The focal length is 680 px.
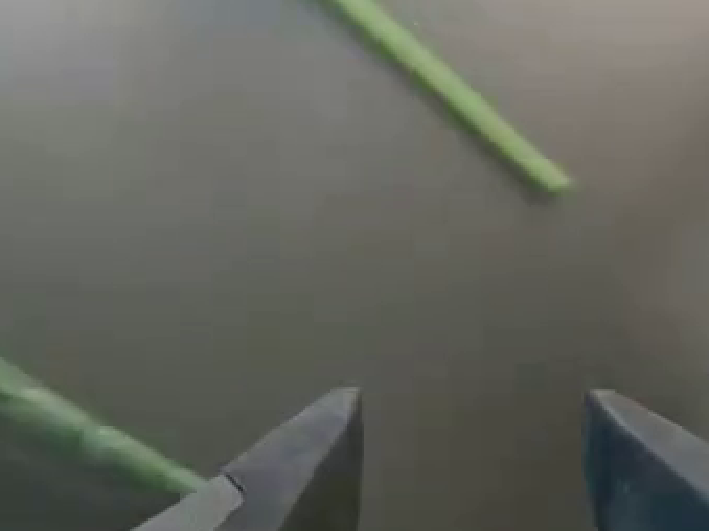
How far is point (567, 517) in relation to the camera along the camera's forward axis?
0.18m

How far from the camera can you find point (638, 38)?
0.31m

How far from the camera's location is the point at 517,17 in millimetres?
278

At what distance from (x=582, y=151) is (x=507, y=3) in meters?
0.07

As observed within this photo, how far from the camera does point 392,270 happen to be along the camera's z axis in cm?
19.6

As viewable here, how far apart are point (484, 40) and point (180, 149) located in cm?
13.2

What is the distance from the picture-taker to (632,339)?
0.22 meters

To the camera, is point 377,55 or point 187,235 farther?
point 377,55

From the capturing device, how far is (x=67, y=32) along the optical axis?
195 millimetres

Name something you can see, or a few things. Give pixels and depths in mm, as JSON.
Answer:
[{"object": "green stem", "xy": [44, 408], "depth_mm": 148}]

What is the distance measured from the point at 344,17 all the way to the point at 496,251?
0.319 feet

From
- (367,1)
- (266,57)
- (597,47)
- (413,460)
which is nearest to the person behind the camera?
(413,460)

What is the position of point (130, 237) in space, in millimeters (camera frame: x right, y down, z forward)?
(-54, -7, 173)

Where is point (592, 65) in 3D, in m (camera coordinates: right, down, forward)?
(0.101, -0.084, 0.283)

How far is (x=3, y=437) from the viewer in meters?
0.14

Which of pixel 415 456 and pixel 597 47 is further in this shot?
pixel 597 47

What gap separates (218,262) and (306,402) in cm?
4.2

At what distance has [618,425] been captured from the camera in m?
0.09
